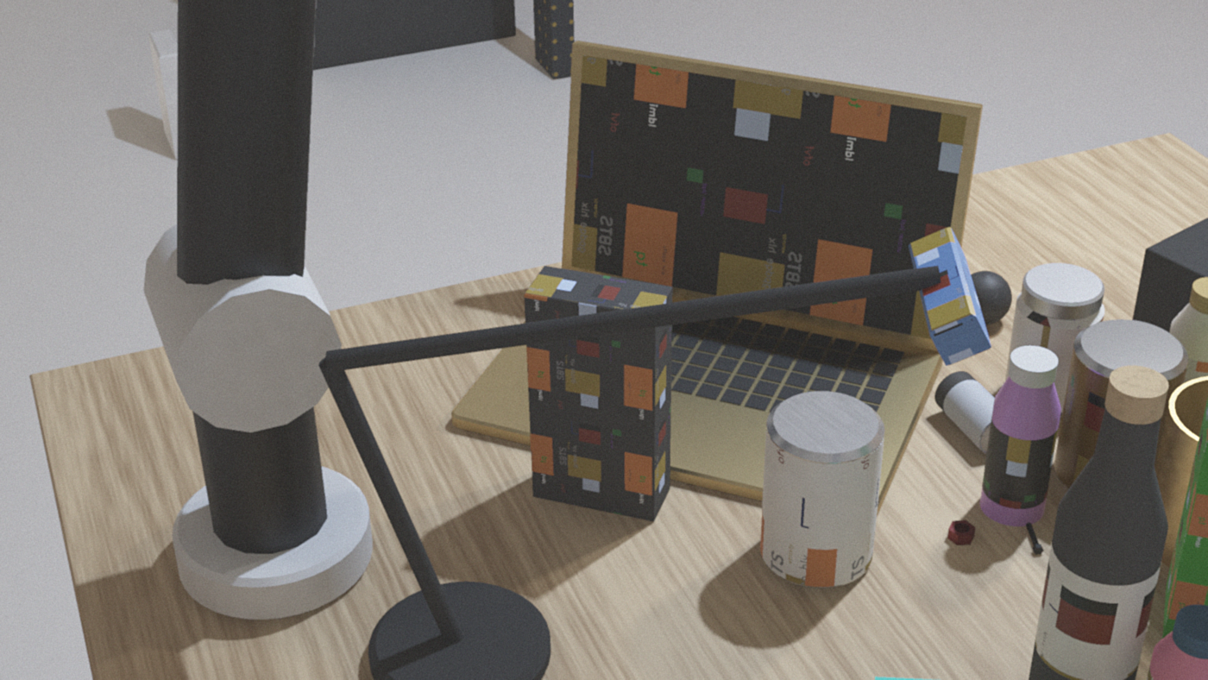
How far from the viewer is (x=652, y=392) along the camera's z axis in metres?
1.125

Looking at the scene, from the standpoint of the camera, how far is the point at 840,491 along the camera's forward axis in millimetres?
1078

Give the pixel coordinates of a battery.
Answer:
[966,406]

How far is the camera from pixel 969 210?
5.041ft

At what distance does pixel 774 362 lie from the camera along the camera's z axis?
1320mm

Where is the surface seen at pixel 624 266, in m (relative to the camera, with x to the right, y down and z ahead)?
(0.016, -0.060, 1.408)

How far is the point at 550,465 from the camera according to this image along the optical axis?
1.187 meters

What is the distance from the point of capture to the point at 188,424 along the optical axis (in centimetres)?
128.5

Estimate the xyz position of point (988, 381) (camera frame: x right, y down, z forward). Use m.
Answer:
(0.291, 0.032, 1.318)

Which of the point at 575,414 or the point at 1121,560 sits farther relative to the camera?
the point at 575,414

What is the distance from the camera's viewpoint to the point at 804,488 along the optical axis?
3.545ft

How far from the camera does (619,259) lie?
1.407 meters

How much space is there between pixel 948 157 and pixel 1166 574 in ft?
1.110

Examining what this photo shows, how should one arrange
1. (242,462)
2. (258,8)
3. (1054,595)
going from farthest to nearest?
(242,462)
(1054,595)
(258,8)

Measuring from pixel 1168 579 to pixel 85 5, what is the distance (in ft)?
11.387

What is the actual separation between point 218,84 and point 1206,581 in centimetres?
64.7

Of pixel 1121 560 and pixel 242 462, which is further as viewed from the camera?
pixel 242 462

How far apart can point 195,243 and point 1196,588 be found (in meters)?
0.630

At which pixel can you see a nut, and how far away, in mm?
(961,532), 1172 mm
